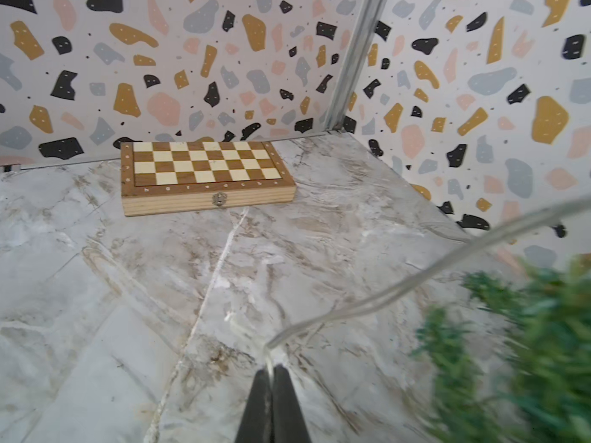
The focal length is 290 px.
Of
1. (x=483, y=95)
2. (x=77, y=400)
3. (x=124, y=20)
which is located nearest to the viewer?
(x=77, y=400)

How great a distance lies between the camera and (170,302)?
289 millimetres

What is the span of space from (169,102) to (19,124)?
0.221 m

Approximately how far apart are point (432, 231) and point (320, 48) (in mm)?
407

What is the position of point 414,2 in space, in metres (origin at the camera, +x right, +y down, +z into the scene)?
(0.215, -0.375, 0.546)

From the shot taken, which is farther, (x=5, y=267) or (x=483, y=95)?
(x=483, y=95)

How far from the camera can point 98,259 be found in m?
0.298

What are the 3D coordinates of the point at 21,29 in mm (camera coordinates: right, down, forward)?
(-352, -230, 339)

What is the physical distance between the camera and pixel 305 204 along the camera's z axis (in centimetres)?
46.1

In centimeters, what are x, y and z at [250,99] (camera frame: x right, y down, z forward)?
(-9.6, -23.4, 58.5)

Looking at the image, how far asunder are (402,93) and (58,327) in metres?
0.651

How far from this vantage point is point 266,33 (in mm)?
523

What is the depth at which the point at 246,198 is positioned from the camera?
0.412 m

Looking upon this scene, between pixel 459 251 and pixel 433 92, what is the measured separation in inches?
11.13

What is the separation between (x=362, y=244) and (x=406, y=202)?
0.545 ft

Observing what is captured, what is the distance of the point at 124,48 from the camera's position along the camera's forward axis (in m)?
0.414

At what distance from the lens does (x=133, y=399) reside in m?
0.225

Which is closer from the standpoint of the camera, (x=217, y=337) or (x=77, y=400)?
(x=77, y=400)

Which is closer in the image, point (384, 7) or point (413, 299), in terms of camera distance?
point (413, 299)

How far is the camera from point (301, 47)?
57.8cm

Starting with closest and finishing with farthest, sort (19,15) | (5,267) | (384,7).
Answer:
(5,267), (19,15), (384,7)

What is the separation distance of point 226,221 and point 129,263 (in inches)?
5.13

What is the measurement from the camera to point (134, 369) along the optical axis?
0.239 meters
